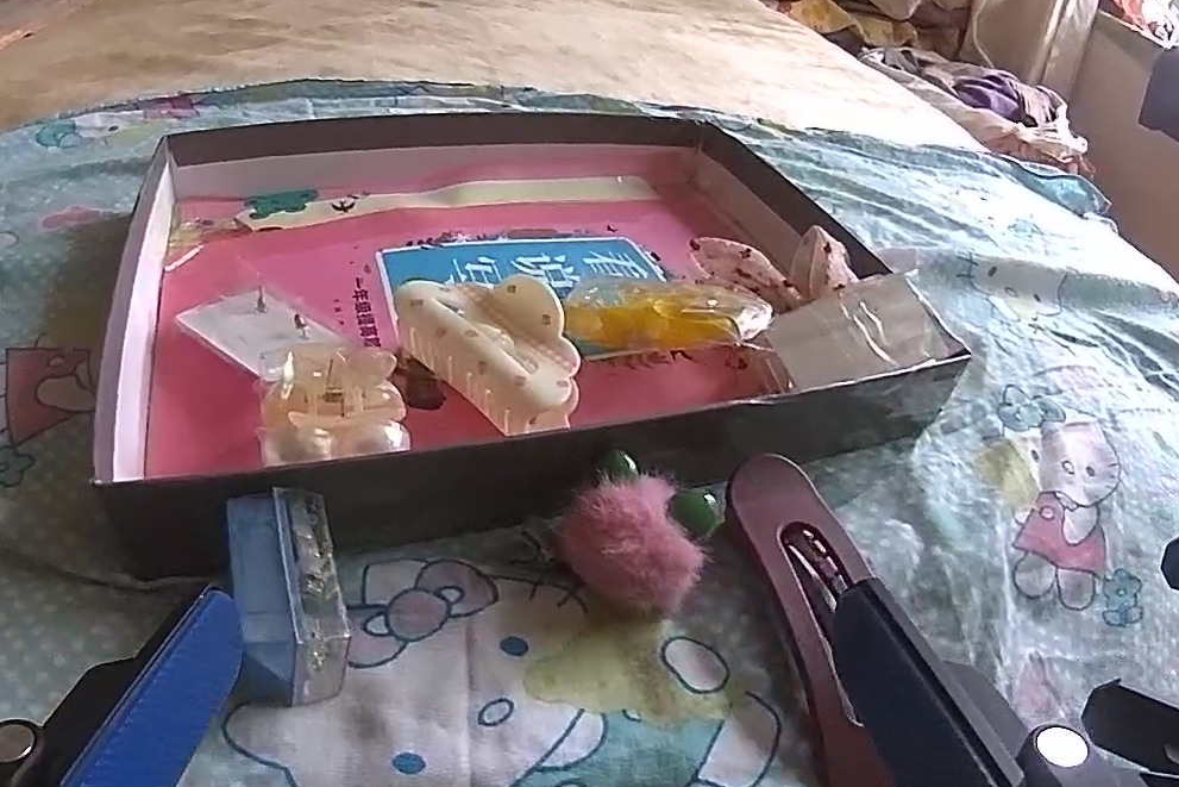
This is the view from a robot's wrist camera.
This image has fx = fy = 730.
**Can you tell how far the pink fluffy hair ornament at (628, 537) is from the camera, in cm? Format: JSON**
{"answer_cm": 17.9}

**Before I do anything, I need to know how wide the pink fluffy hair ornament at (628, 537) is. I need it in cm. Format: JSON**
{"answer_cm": 3.8}

